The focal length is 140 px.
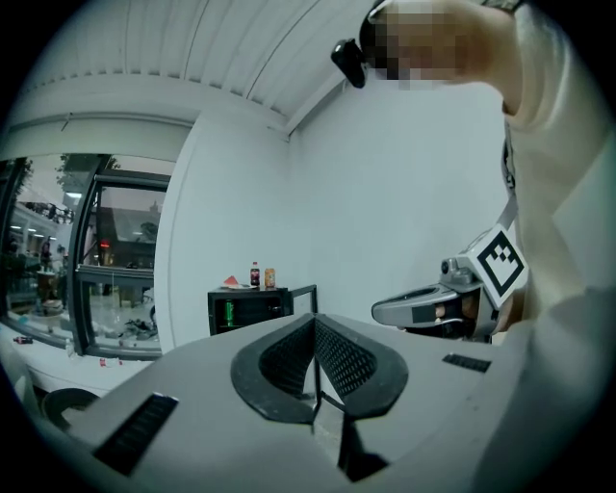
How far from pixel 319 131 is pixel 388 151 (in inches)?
32.41

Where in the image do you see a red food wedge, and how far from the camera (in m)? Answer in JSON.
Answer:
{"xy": [233, 282], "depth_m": 0.809}

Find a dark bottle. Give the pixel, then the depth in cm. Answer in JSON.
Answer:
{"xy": [255, 273], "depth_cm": 87.2}

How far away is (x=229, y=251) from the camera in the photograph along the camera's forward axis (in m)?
0.96

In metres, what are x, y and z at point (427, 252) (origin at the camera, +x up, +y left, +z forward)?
(-0.035, -0.514, 0.549)

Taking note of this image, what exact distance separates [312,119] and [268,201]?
1.07 meters

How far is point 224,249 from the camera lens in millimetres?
937

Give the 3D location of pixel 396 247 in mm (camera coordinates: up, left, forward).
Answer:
(-14, -413, 662)

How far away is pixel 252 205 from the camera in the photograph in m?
1.12

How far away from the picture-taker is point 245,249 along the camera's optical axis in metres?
1.04

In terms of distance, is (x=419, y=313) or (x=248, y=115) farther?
(x=248, y=115)

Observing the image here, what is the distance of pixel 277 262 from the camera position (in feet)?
3.88

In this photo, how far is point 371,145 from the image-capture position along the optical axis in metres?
0.80

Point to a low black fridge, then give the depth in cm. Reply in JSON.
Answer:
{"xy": [243, 313], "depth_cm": 74.0}

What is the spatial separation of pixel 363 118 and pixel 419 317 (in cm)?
127.1

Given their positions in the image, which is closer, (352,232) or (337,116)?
(352,232)

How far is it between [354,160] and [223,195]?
98.8cm

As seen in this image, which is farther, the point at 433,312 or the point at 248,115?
the point at 248,115

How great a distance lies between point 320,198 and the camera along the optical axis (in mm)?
1087

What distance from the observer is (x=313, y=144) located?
1.23 metres
